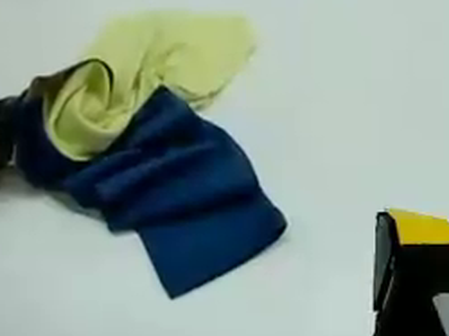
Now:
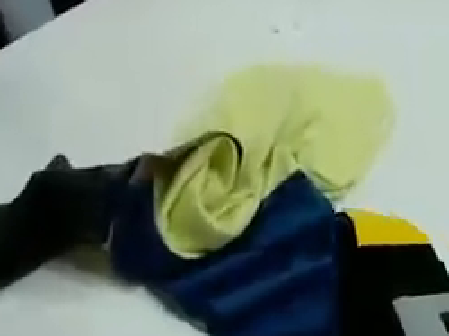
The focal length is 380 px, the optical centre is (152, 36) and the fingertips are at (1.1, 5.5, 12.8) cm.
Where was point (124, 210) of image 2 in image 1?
[23, 131]
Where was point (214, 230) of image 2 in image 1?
[96, 134]
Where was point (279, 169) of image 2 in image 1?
[146, 88]
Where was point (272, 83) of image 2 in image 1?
[137, 25]
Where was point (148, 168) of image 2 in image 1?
[37, 89]
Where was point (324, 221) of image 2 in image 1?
[187, 121]
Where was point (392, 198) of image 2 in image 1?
[252, 104]
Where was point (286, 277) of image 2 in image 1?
[159, 165]
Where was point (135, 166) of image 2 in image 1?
[28, 90]
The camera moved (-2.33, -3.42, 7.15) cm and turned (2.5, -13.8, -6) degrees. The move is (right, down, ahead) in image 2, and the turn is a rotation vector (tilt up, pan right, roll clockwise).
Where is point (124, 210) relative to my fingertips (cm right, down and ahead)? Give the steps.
Match in image 1: (23, 131)
Lens distortion: too large to triangulate
Depth ≈ 22.6 cm
Right of the camera ≈ -1.8 cm
Down from the camera ≈ 11.2 cm
From the fingertips = (right, down, depth) - fingertips = (-1.8, 11.2, 22.6) - (1.1, 5.5, 12.8) = (-2.9, 5.7, 9.8) cm
Between the fingers? no
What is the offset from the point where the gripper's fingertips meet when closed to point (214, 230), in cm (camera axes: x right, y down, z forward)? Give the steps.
Match in image 1: (96, 134)
Lens distortion: too large to triangulate
Depth ≈ 21.0 cm
Right of the camera ≈ 3.8 cm
Down from the camera ≈ 12.0 cm
From the fingertips = (right, down, depth) - fingertips = (3.8, 12.0, 21.0) - (1.1, 5.5, 12.8) = (2.7, 6.5, 8.2) cm
Between the fingers? no
